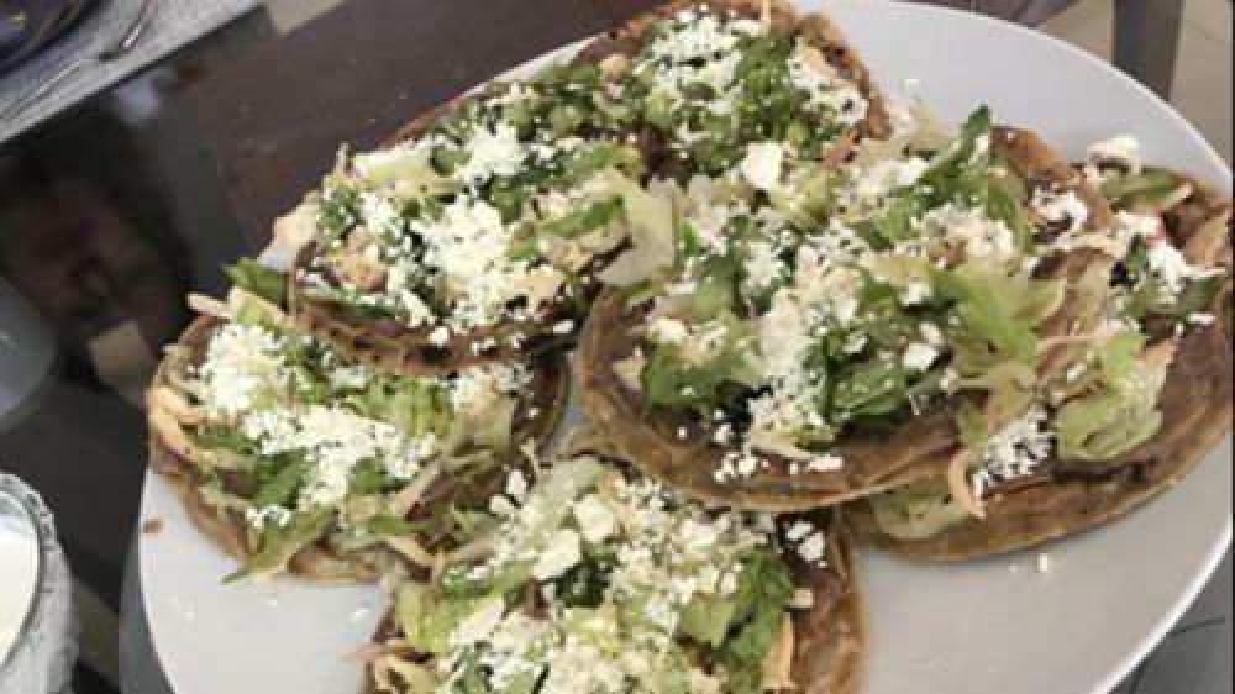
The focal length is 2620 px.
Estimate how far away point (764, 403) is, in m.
0.601
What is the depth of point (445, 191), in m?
0.698
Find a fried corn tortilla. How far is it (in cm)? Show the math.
Location: (858, 450)
Edges: (626, 455), (1110, 267)
Span in the image = sqrt((1110 - 626)^2 + (455 - 267)^2) = 519 px
True span: about 12.0 cm
Depth = focal length * true span / span in the image = 2620 * 12.0 / 519 = 60.6 cm
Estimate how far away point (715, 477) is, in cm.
60.1
